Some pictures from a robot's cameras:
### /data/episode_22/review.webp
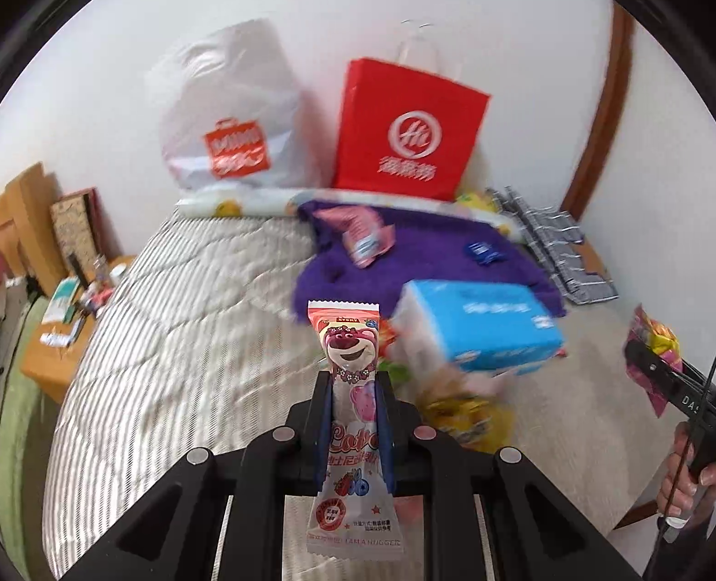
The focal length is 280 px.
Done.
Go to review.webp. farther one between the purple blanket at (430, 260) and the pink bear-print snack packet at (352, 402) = purple blanket
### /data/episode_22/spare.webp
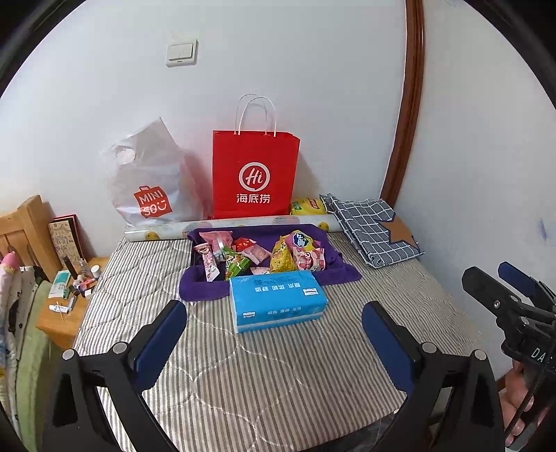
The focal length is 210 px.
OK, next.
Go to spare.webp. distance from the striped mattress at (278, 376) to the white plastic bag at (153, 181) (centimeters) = 49.4
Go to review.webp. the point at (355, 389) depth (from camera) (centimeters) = 10.5
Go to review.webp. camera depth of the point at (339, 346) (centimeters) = 12.1
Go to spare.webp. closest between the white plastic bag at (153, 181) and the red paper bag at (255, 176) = white plastic bag
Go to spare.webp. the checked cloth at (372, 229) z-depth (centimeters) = 63.2
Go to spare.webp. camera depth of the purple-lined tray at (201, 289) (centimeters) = 37.2
